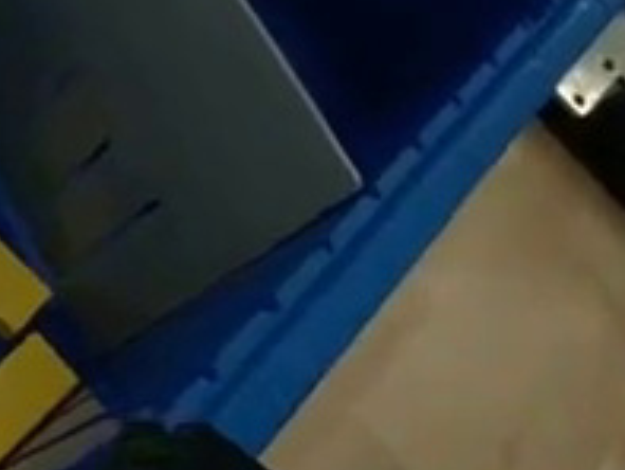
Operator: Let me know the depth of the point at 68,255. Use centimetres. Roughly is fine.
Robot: ~44cm
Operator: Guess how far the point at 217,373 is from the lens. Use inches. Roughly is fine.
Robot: ~11in
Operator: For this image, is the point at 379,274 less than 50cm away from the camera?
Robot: yep
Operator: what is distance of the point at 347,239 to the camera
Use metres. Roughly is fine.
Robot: ~0.31m
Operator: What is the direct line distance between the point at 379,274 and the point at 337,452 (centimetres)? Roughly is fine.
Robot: ~24cm
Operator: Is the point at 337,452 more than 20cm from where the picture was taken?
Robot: yep
